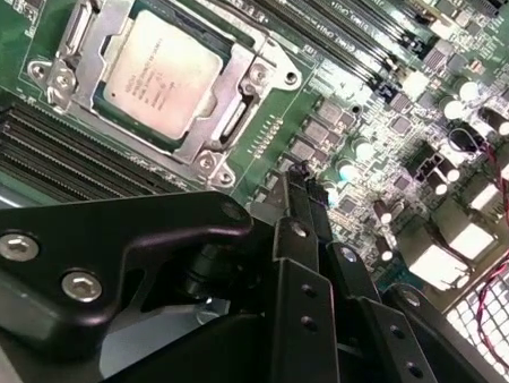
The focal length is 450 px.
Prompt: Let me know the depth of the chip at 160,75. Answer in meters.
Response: 0.186 meters

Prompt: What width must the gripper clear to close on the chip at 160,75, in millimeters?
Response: 40 millimeters

